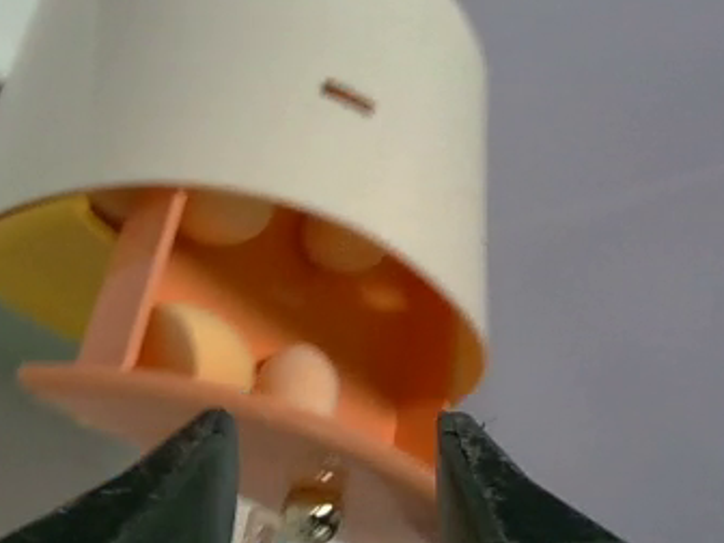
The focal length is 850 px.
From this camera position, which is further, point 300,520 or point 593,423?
point 593,423

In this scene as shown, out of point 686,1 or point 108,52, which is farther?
point 686,1

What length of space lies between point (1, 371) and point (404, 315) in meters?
0.21

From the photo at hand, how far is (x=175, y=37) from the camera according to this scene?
320mm

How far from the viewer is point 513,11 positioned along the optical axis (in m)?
0.84

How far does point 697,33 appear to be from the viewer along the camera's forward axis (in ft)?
2.45

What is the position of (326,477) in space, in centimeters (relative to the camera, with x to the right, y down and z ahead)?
(-1.2, 7.1, 28.6)

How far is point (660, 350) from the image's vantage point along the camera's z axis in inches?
29.35

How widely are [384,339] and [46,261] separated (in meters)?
0.17

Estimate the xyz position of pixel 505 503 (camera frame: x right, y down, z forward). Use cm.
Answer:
(1.7, 2.7, 9.7)

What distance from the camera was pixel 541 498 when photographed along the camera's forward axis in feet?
0.33

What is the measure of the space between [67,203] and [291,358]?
99mm

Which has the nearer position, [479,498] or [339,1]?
[479,498]

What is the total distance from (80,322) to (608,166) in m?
0.56

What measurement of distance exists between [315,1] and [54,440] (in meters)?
0.28

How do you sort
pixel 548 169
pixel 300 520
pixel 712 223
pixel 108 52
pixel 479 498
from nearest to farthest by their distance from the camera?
1. pixel 479 498
2. pixel 300 520
3. pixel 108 52
4. pixel 712 223
5. pixel 548 169

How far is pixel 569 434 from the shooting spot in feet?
2.57

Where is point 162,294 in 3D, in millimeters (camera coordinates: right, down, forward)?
(-71, 8, 303)

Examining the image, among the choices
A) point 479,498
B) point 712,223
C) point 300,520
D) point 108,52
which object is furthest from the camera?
point 712,223

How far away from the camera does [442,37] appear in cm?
38.4

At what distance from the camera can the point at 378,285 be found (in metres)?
0.41

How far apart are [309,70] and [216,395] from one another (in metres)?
0.13

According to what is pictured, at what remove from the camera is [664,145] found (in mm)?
755
